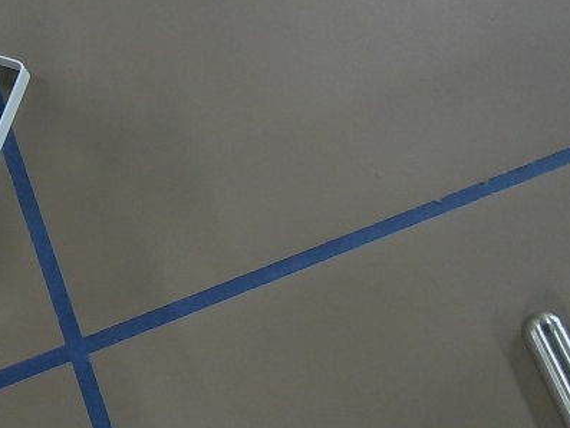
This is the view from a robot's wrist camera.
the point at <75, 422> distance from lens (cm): 37.2
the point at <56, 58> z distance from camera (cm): 41.8
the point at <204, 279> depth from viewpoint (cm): 39.6
